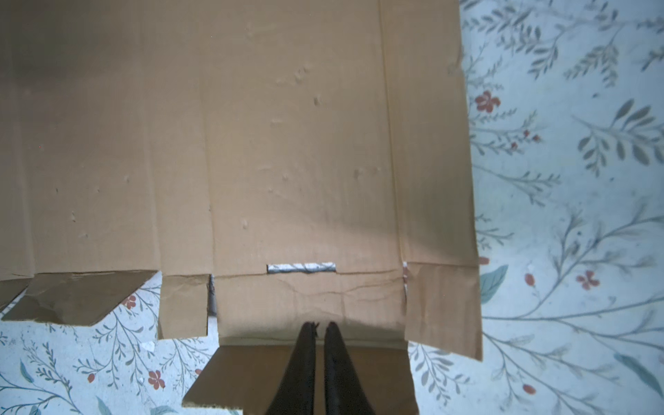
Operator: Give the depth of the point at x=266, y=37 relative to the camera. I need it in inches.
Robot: 7.4 in
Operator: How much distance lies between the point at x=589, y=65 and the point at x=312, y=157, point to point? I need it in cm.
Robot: 18.7 cm
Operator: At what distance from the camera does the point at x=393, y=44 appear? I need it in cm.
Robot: 17.0 cm
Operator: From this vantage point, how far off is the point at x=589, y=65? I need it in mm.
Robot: 148 mm
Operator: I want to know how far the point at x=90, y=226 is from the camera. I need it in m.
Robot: 0.228 m
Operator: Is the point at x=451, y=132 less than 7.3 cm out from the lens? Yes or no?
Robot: no
